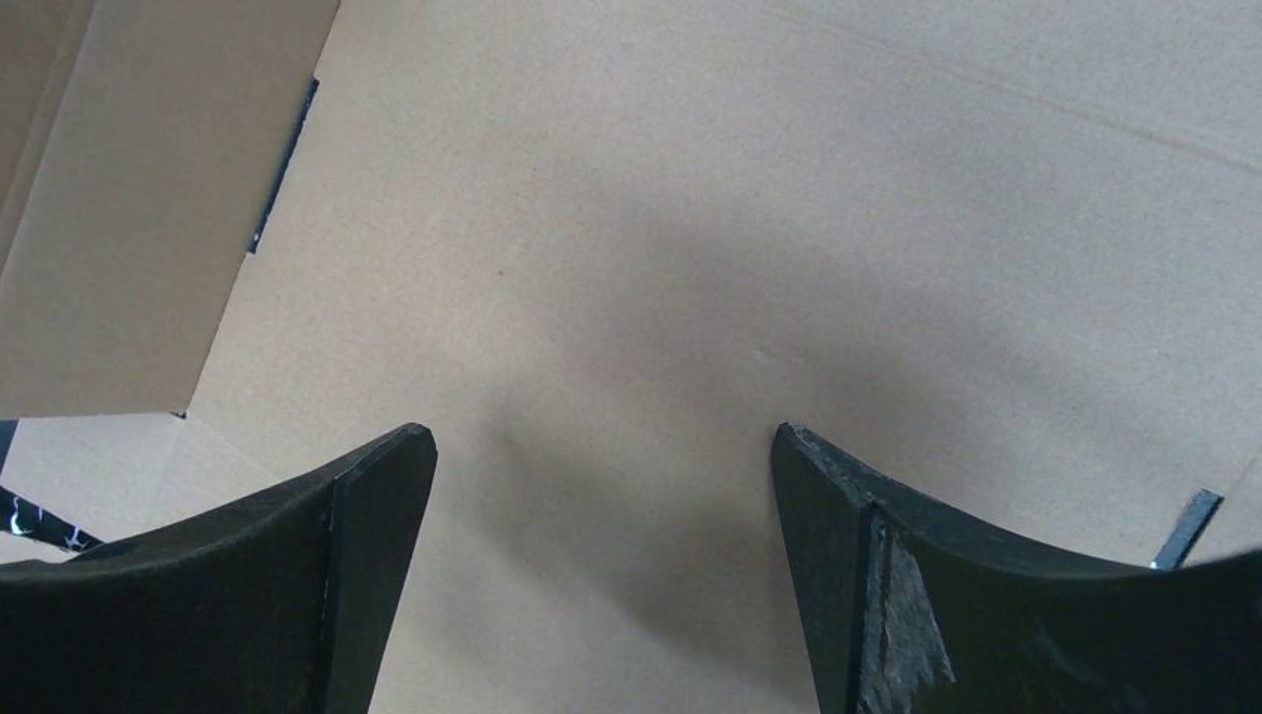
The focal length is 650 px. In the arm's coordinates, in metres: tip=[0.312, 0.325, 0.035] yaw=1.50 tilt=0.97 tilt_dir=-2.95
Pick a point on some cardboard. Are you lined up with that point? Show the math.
Cardboard: pixel (155, 88)
Where the gripper would land if lowered vertically: (626, 434)
Offset right in the picture ≈ -0.115 m
Offset up in the picture ≈ 0.091 m
Picture right, in the arm's axes = (cos(yaw), sin(yaw)) = (cos(1.50), sin(1.50)) = (0.071, 0.997)
Picture up, in the arm's axes = (-sin(yaw), cos(yaw)) = (-0.997, 0.071)
Move = offset right × picture right + offset up × picture up = -0.115 × (0.071, 0.997) + 0.091 × (-0.997, 0.071) = (-0.099, -0.108) m
Goal = tip + move = (0.312, 0.325) + (-0.099, -0.108) = (0.213, 0.217) m
Distance to move = √((-0.099)² + (-0.108)²) = 0.147 m
Lined up (within 0.02 m)? 0.147 ≥ 0.02, so no
